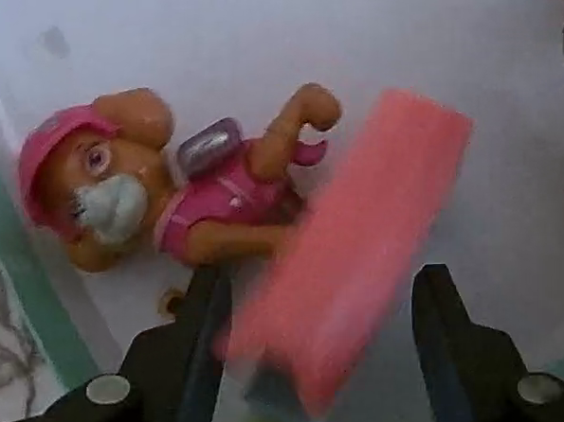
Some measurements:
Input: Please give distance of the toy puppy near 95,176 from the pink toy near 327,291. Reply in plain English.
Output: Straight-line distance, the toy puppy near 95,176 to the pink toy near 327,291: 0.060 m.
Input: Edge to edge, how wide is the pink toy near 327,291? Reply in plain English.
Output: The physical width of the pink toy near 327,291 comes out to 0.023 m.
